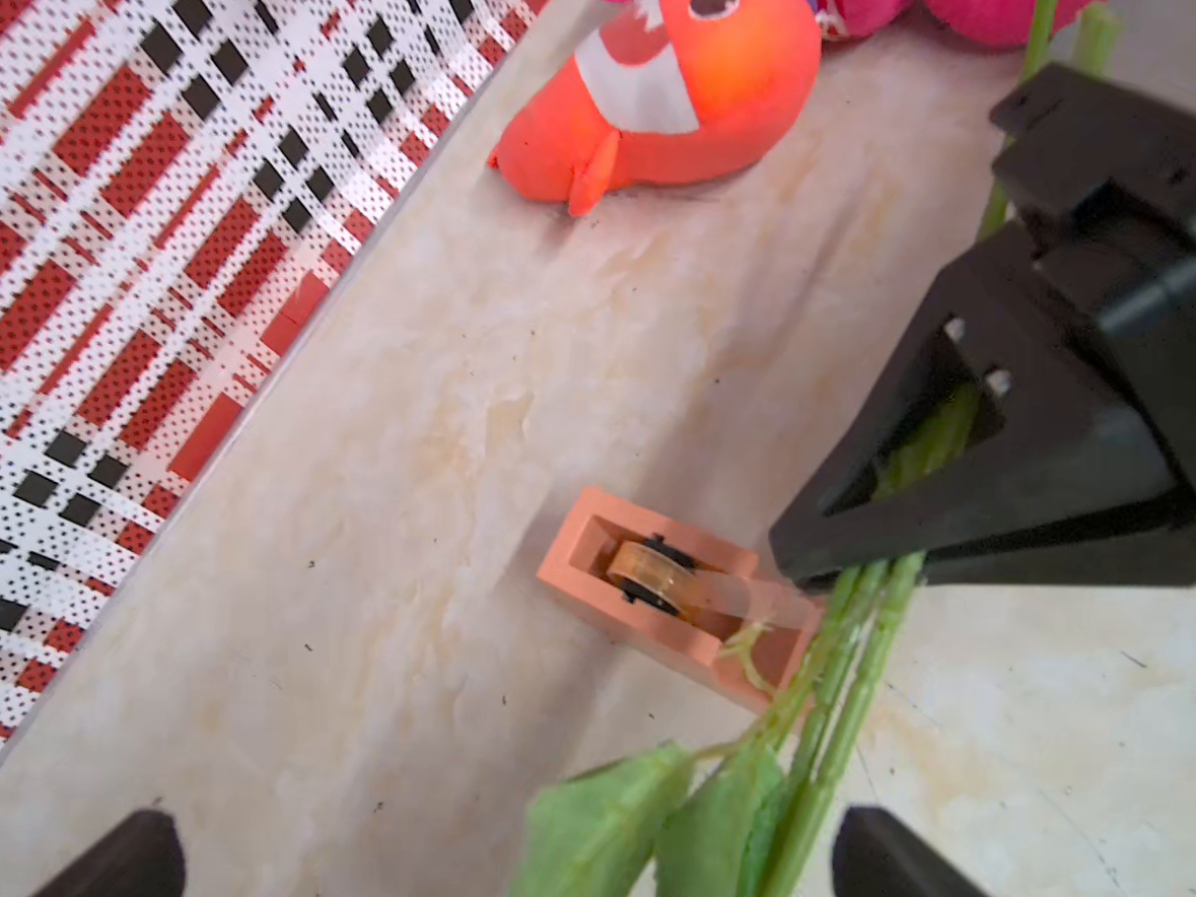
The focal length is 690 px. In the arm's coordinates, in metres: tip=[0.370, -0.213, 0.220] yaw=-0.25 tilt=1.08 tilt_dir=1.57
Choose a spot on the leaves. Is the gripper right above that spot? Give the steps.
Leaves: at (580, 868)
Going straight down, the gripper lands at: (596, 862)
Error right in the picture ≈ -0.004 m
Error up in the picture ≈ -0.001 m
Picture right, in the arm's axes = (cos(yaw), sin(yaw)) = (cos(-0.25), sin(-0.25)) = (0.969, -0.247)
Picture up, in the arm's axes = (-sin(yaw), cos(yaw)) = (0.247, 0.969)
Move = error right × picture right + error up × picture up = -0.004 × (0.969, -0.247) + (-0.001) × (0.247, 0.969) = (-0.004, 0.000) m
Goal = tip + move = (0.370, -0.213) + (-0.004, 0.000) = (0.366, -0.213) m
Length of the move = √((-0.004)² + 0.000²) = 0.004 m
Lined up (within 0.02 m)? 0.004 < 0.02, so yes
